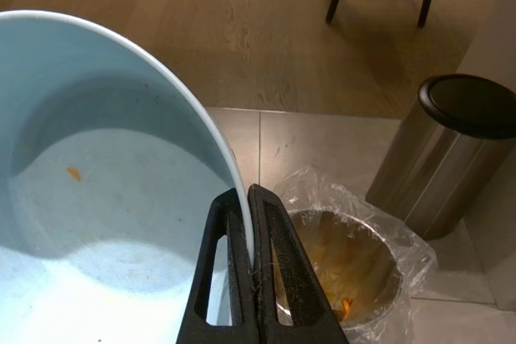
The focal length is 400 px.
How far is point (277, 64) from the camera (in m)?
1.455
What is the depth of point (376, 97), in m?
1.331
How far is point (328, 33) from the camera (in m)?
1.625
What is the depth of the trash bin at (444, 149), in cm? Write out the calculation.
Physical span ≈ 20.2 cm
Edge pixels: (402, 122), (488, 178)
Apparent span = √((488 − 402)² + (178 − 122)²) = 103 px
Distance = focal length × physical span / apparent span = 400 × 20.2 / 103 = 78.4 cm
